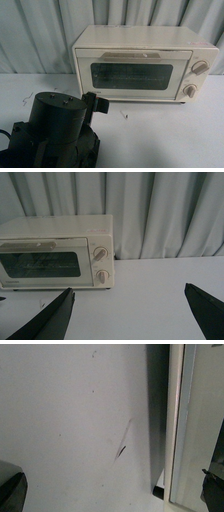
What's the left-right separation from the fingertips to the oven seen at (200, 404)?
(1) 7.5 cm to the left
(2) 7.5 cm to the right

2

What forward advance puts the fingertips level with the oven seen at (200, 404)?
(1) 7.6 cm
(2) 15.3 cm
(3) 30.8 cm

1

